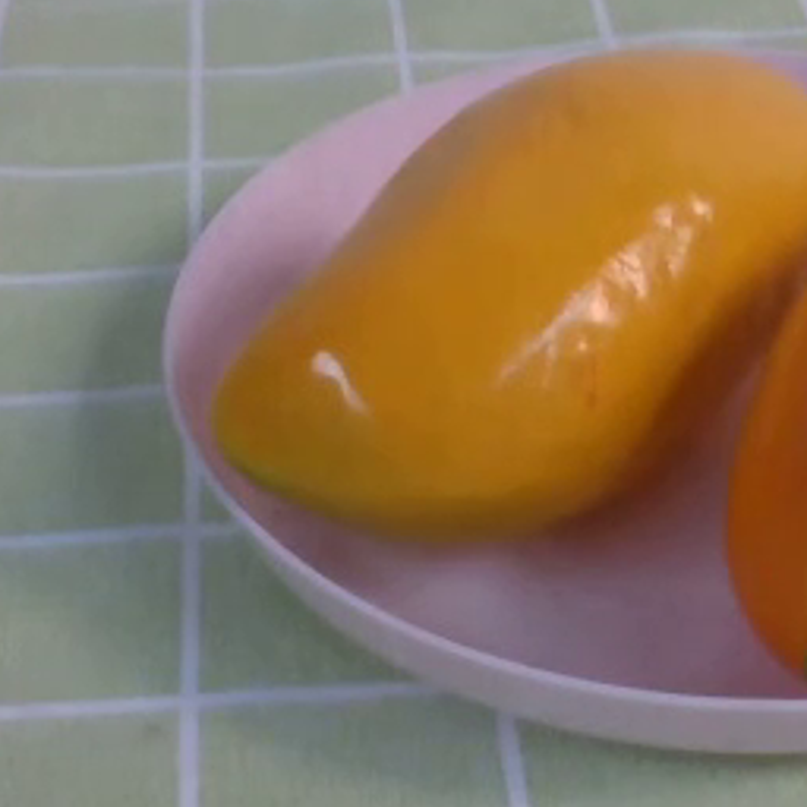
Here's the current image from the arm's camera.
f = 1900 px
So how far away from us is the pink plate in this picture? Reply in plain English.
Answer:
The pink plate sits about 290 mm away.
Width across the mango located at (572,272), please. Reply in plain English.
Answer:
Roughly 62 mm.
The mango located at (572,272) — depth? Reply in plain English.
Answer:
About 277 mm from the camera.
